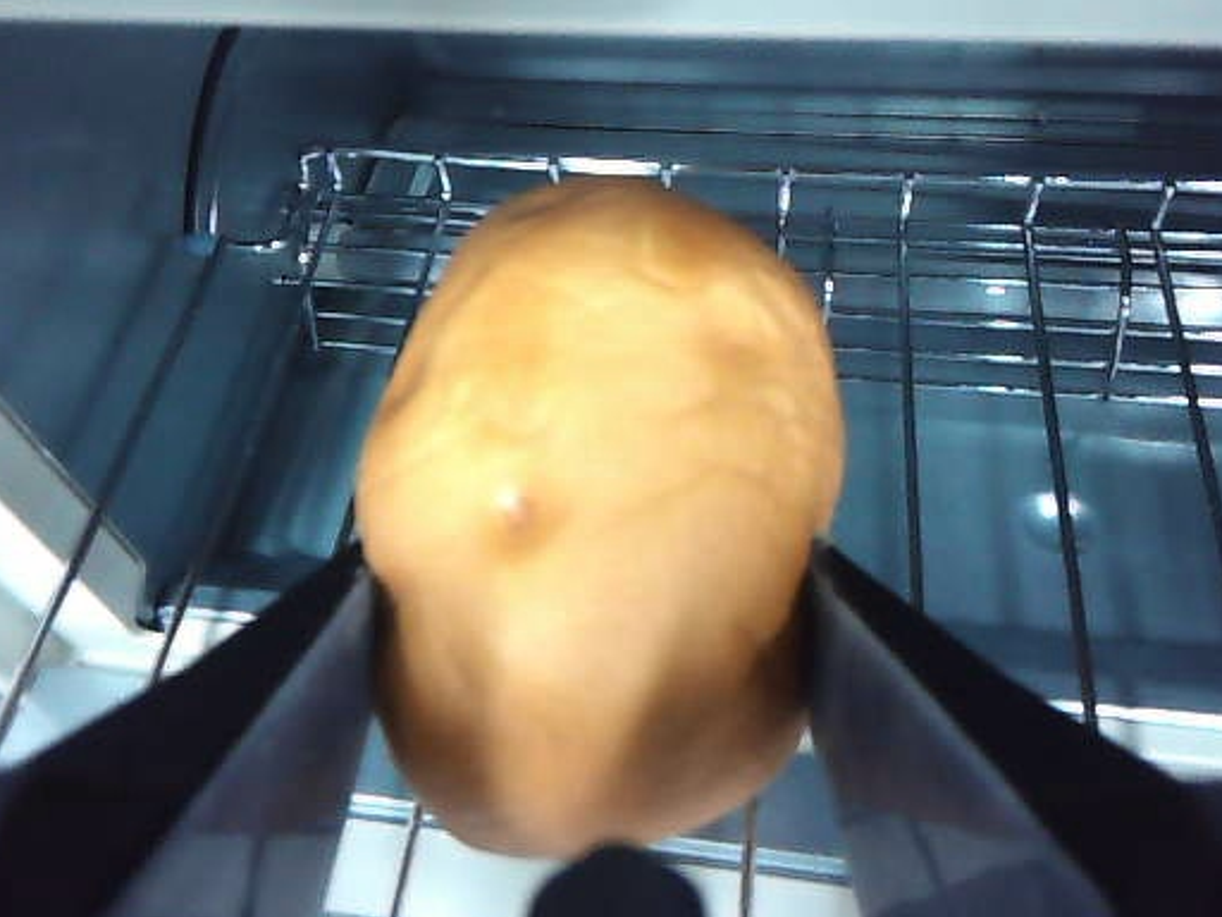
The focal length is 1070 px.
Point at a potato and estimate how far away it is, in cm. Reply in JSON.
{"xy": [597, 509], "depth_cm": 10.5}
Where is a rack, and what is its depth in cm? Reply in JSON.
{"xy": [1063, 366], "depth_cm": 25.8}
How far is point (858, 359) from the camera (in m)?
0.265
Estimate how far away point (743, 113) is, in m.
0.308
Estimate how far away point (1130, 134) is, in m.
0.296
